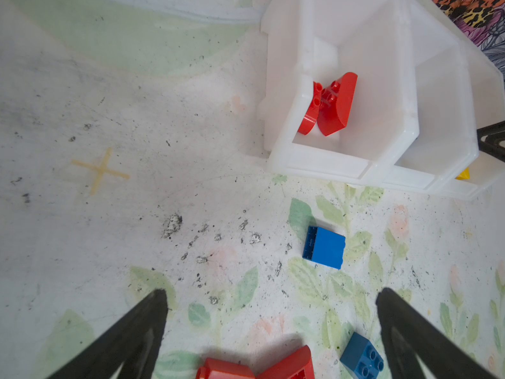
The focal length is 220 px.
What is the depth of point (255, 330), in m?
0.181
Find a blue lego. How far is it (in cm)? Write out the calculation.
Pixel: (324, 243)
Edges: (305, 241), (343, 252)
Apparent span = sqrt((343 - 305)^2 + (252 - 241)^2) = 40 px
Actual span: about 3.9 cm
Depth = focal length * actual span / apparent span = 220 * 3.9 / 40 = 21.4 cm
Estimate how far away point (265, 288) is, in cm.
18.9
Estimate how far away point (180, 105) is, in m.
0.174
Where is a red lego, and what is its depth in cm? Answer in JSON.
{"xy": [294, 367], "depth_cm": 17.5}
